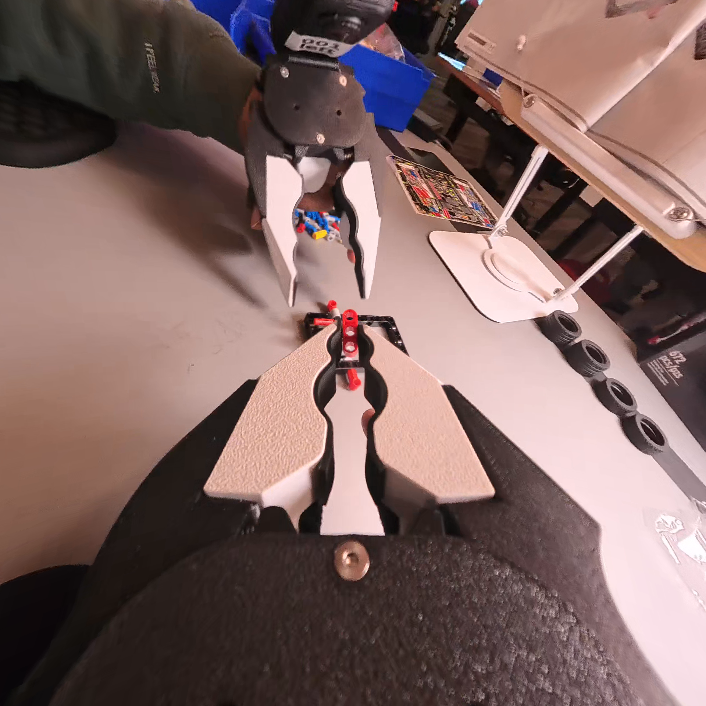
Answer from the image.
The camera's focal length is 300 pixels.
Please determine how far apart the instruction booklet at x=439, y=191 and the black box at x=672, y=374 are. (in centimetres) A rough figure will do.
43 centimetres
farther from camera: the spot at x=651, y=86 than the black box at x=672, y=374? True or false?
false
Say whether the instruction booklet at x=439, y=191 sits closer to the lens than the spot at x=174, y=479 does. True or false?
false
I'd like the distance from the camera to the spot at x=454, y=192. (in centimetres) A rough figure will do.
55 centimetres
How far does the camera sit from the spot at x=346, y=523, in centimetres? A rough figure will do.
18 centimetres
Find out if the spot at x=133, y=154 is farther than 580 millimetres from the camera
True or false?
false
